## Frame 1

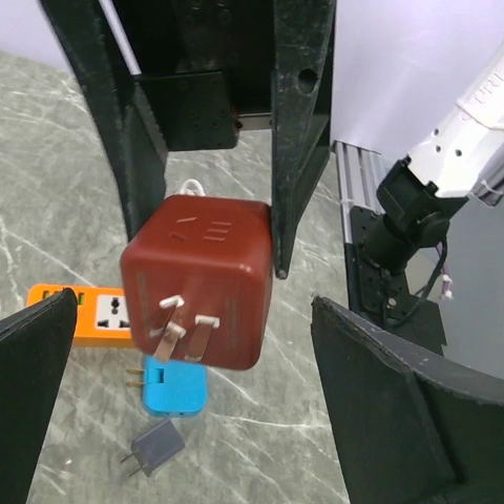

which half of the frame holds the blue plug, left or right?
left

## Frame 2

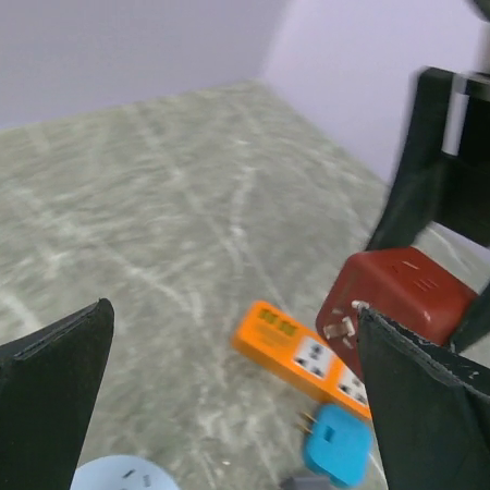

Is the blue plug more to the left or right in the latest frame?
right

